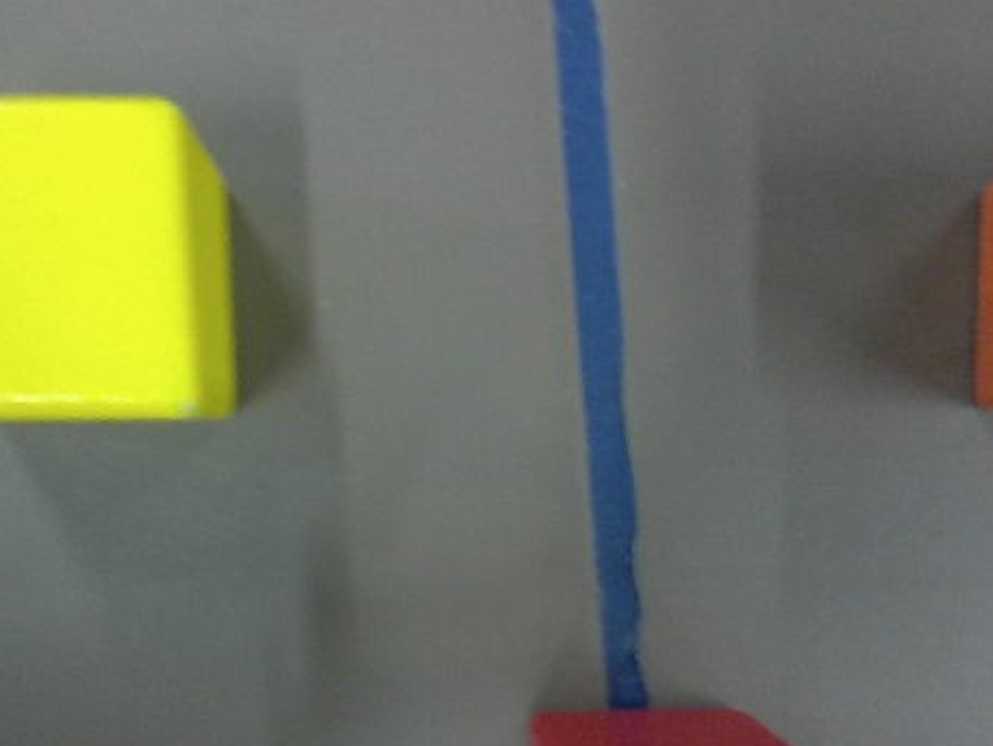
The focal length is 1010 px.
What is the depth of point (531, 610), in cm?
21.6
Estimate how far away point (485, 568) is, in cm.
21.5
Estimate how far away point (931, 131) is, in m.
0.218
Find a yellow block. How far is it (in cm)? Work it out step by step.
Position in the image: (48, 231)
Opposite edges: (45, 98), (45, 418)
Size in pixels = 418 - 98 = 320 px
Real size ~ 4.9 cm
Distance = focal length * real size / size in pixels = 1010 * 4.9 / 320 = 15.5 cm
